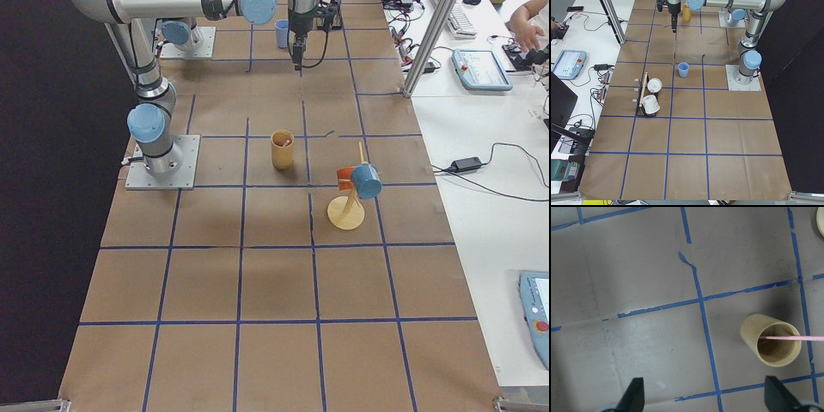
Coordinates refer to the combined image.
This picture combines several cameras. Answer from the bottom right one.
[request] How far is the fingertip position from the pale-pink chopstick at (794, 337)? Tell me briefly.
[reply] Roughly 26 cm.
